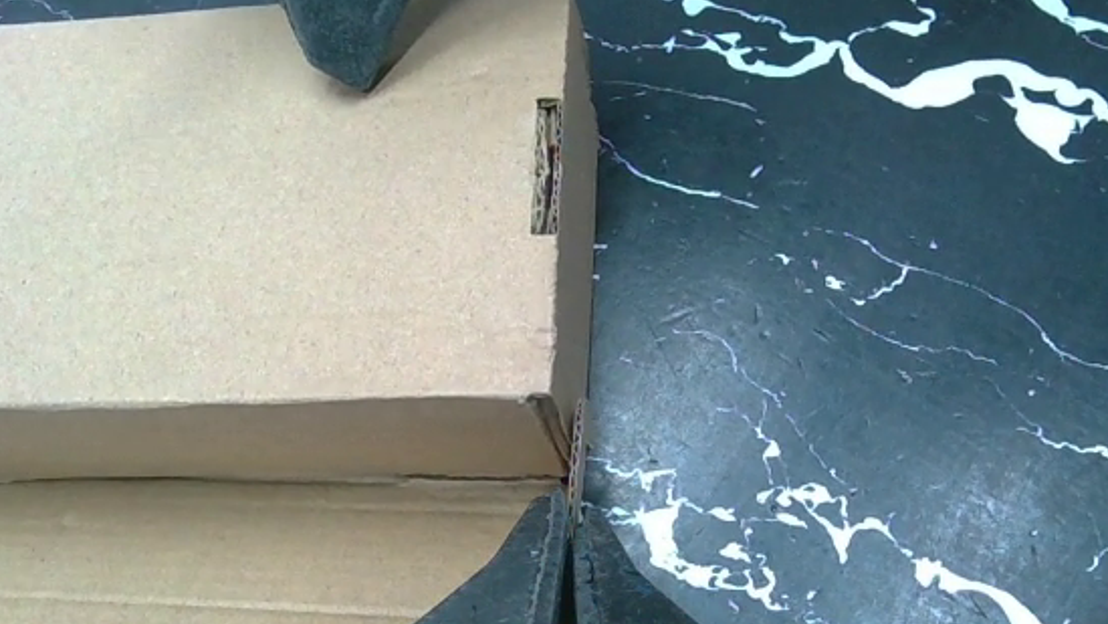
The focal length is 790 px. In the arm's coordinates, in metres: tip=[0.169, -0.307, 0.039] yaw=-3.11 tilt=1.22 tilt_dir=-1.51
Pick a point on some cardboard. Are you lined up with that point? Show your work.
Cardboard: at (237, 273)
Going straight down, the gripper lands at: (582, 553)
Offset right in the image ≈ -0.059 m
Offset up in the image ≈ 0.042 m
Image right, in the arm's axes = (cos(yaw), sin(yaw)) = (cos(-3.11), sin(-3.11)) = (-1.000, -0.032)
Image up, in the arm's axes = (-sin(yaw), cos(yaw)) = (0.032, -1.000)
Move = offset right · image right + offset up · image up = -0.059 · (-1.000, -0.032) + 0.042 · (0.032, -1.000) = (0.060, -0.040) m
Target = tip + move = (0.169, -0.307) + (0.060, -0.040) = (0.229, -0.347) m
Length of the move = √(0.060² + (-0.040)²) = 0.072 m
Lined up (within 0.02 m)? 0.072 ≥ 0.02, so no
